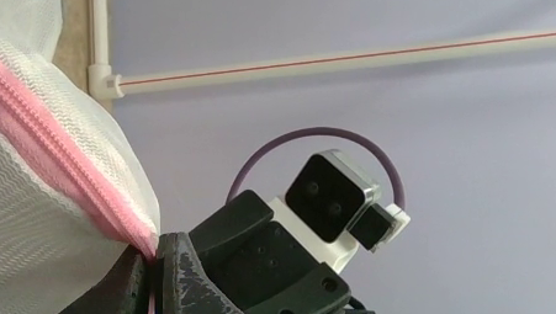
- Pick the farther one: pixel column 543, row 248 or pixel column 245, row 218.
- Pixel column 543, row 248
- Pick the farther one: pixel column 302, row 219 or pixel column 326, row 145.
- Pixel column 326, row 145
- Pick the farther one: pixel column 411, row 20 or pixel column 278, row 250.
- Pixel column 411, row 20
- what depth is pixel column 391, row 301 at
No need to be exact. Spell it out.
- Seventy-eight centimetres
- Kindly provide the distance between pixel column 302, row 219 and pixel column 411, row 20. No need to be exact. Spell it out.
- Fifty-eight centimetres
- how far between pixel column 245, row 218 and pixel column 391, row 301
No need to be exact. Spell it out.
- Fifty-five centimetres
- How far apart, point to point, are pixel column 326, row 145 and pixel column 543, row 248? No need to be exact. Spell it out.
- Thirty-two centimetres
